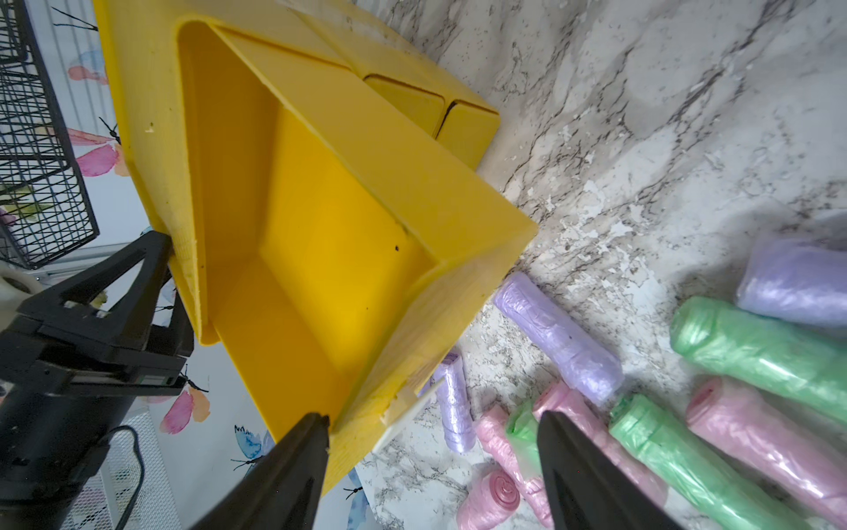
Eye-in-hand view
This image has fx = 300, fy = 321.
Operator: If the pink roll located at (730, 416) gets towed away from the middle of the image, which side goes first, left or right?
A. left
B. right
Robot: B. right
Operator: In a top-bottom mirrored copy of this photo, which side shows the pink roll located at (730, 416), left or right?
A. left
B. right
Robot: B. right
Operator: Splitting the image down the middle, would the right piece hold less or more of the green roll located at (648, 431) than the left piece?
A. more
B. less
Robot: A. more
